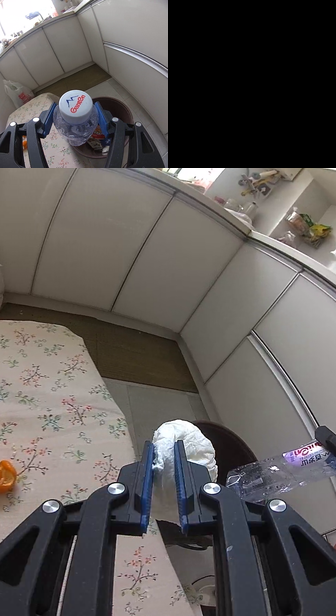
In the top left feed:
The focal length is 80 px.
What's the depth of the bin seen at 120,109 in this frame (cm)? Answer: Approx. 32.5 centimeters.
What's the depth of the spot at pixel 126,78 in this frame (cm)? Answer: Approx. 53.6 centimeters.
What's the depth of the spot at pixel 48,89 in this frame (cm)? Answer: Approx. 105.2 centimeters.
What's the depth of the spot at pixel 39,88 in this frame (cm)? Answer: Approx. 104.6 centimeters.
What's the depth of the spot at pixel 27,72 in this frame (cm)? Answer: Approx. 86.3 centimeters.
